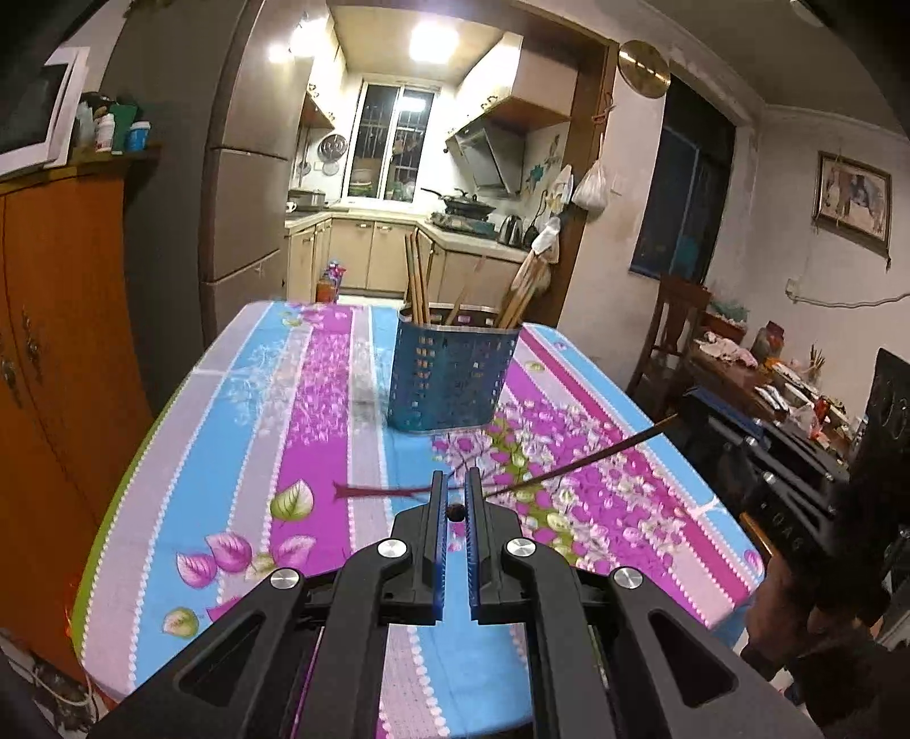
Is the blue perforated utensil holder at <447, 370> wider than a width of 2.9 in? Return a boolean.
True
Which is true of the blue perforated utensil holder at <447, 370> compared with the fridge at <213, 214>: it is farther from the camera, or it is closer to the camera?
Closer
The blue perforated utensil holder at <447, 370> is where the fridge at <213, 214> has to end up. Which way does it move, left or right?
Right
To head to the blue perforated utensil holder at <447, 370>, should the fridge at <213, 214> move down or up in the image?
Down
